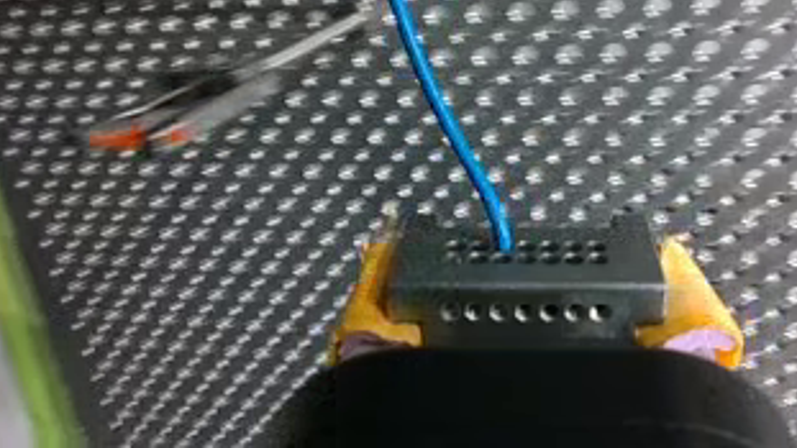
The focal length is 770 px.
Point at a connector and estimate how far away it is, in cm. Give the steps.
Location: (526, 288)
Edge pixels: (388, 281), (662, 281)
Apparent size = 662 − 388 = 274 px
Physical size ≈ 4.3 cm
Depth = focal length × physical size / apparent size = 770 × 4.3 / 274 = 12.1 cm
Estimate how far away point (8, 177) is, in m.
0.46
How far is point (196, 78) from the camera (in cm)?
25.5
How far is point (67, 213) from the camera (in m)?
0.46
